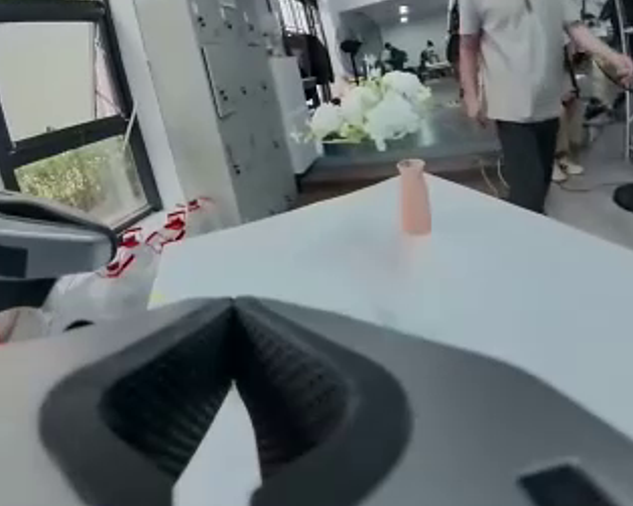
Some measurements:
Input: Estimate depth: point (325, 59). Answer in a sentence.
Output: It's about 357 cm away.
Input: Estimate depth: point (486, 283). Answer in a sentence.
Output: It's about 46 cm away.
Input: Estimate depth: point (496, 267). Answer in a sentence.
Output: It's about 48 cm away.
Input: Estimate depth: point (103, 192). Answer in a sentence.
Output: It's about 171 cm away.
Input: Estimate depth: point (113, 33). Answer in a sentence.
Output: It's about 133 cm away.
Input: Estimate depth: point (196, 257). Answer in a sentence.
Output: It's about 65 cm away.
